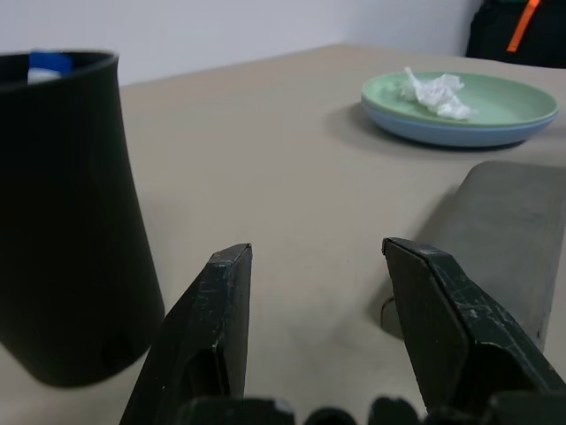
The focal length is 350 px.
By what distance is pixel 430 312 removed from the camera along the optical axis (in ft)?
0.24

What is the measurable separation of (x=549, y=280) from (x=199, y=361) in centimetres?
15.7

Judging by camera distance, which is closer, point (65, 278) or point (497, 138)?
point (65, 278)

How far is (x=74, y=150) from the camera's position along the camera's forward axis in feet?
0.35

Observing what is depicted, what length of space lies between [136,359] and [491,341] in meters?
0.15

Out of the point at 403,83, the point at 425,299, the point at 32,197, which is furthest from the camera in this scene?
the point at 403,83

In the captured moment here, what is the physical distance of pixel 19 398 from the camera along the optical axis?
14.1 centimetres

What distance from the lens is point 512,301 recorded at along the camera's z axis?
0.14m

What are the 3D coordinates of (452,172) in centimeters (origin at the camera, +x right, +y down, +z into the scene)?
(13.8, -3.4, 28.3)

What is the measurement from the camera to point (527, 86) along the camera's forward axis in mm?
367

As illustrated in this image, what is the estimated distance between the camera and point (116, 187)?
0.13 m

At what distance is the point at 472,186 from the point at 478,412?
185 millimetres

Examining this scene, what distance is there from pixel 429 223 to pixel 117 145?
7.37 inches

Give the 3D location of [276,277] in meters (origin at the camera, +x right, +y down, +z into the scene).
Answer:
(-0.004, 0.034, 0.190)

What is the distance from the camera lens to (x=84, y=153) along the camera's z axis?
0.11 meters

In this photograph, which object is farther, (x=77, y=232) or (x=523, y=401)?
(x=77, y=232)

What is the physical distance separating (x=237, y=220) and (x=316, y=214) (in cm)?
5.4

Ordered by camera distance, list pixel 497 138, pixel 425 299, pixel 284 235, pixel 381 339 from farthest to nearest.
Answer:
pixel 497 138
pixel 284 235
pixel 381 339
pixel 425 299

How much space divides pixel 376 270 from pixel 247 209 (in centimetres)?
10.0

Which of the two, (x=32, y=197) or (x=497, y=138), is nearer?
(x=32, y=197)

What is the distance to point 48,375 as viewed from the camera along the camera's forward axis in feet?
0.46

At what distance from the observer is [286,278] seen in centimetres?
18.9

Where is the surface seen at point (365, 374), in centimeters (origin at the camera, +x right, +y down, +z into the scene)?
(3.4, 6.6, 14.3)
